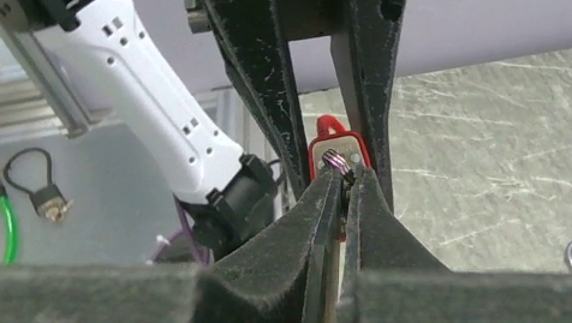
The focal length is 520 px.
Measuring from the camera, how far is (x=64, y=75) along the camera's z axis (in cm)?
77.7

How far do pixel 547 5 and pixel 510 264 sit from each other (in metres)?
0.420

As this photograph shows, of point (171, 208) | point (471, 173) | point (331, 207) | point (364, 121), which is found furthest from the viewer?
point (171, 208)

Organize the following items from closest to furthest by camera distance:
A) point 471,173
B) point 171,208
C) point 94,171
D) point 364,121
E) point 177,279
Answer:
point 177,279
point 364,121
point 471,173
point 171,208
point 94,171

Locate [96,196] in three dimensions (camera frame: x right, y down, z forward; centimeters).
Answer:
(-24.3, 4.3, 73.3)

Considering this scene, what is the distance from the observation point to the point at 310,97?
788 millimetres

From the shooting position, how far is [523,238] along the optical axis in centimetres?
56.9

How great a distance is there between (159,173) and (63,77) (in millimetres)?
200

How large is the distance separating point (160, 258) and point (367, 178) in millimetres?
551

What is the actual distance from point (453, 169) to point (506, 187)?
0.069 metres

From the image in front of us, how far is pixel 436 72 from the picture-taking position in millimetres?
770

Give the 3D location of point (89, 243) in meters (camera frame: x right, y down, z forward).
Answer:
(-0.233, 0.096, 0.684)

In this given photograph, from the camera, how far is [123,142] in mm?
791

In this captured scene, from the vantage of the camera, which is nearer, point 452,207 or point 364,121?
point 364,121

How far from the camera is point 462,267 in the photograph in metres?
0.565

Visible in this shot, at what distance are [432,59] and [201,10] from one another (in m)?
0.658

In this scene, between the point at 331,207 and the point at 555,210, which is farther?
the point at 555,210

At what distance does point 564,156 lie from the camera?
0.626 meters

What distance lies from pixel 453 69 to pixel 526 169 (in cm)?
21.5

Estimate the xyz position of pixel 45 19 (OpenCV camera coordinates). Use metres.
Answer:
(-0.171, -0.103, 0.396)

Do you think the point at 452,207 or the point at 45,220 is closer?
the point at 452,207

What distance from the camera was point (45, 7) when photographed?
39.3 cm

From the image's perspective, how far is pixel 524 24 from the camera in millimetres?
751
